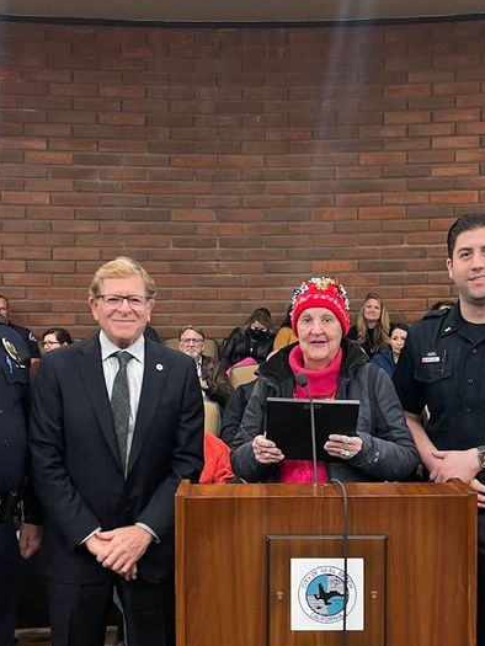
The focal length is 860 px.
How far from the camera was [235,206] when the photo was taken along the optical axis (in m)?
7.28

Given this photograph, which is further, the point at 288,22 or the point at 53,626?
the point at 288,22

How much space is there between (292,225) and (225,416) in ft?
13.3

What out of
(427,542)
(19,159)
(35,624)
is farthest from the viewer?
(19,159)

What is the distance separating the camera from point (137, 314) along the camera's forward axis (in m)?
2.38

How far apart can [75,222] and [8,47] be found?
1485 mm

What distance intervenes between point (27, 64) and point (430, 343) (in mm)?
5765

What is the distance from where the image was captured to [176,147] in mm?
7266

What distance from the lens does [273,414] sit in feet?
5.63

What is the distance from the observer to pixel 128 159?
23.8 feet

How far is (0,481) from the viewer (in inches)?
88.3

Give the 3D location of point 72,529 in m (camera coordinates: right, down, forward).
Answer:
(-0.45, 0.54, 2.24)

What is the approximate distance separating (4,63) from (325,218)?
2897mm

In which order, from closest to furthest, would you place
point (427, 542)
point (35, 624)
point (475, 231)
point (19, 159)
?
1. point (427, 542)
2. point (475, 231)
3. point (35, 624)
4. point (19, 159)

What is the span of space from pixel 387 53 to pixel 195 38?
158 cm

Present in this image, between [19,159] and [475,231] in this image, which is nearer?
[475,231]

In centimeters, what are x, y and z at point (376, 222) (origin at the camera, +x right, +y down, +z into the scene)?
(111, -84, 721)

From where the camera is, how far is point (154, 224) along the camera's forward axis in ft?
23.9

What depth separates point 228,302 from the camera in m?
7.30

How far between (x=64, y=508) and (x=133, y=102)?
5498 mm

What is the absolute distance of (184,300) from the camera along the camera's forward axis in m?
7.29

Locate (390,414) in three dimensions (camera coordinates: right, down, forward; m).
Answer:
(0.40, 0.24, 2.29)

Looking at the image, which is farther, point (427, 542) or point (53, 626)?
point (53, 626)
